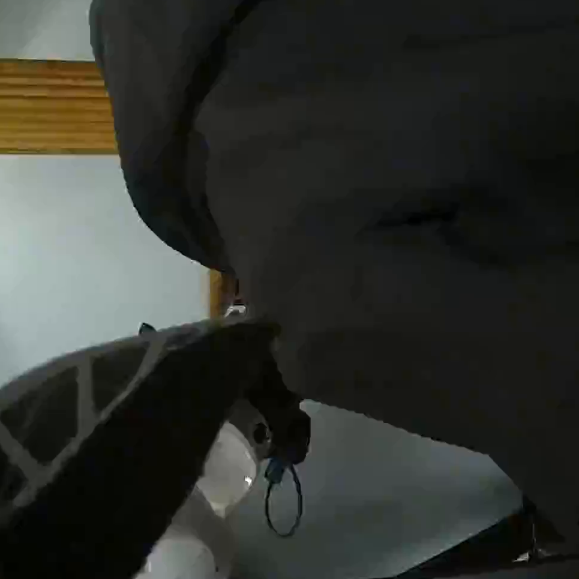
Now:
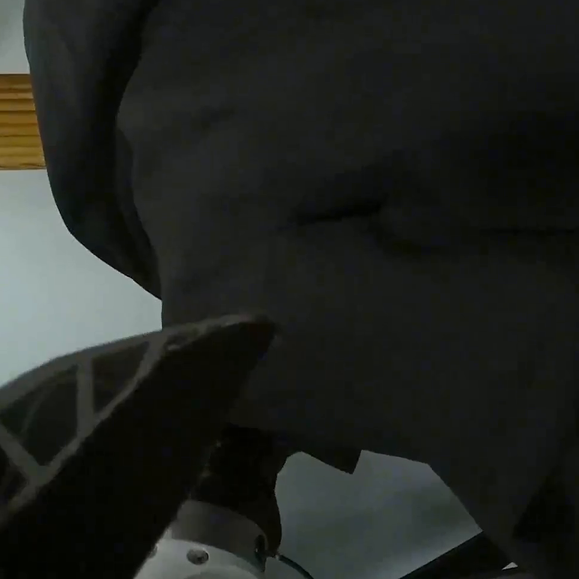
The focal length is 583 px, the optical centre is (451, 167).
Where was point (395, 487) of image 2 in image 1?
[418, 476]
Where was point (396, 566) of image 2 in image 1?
[412, 554]
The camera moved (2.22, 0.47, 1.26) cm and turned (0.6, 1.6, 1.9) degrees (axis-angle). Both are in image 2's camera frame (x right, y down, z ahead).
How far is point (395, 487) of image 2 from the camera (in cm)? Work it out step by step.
Match in image 1: (418, 476)
Lens distortion: too large to triangulate
Depth: about 107.4 cm
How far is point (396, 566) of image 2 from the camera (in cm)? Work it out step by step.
Match in image 1: (412, 554)
Lens distortion: too large to triangulate
Depth: about 103.0 cm
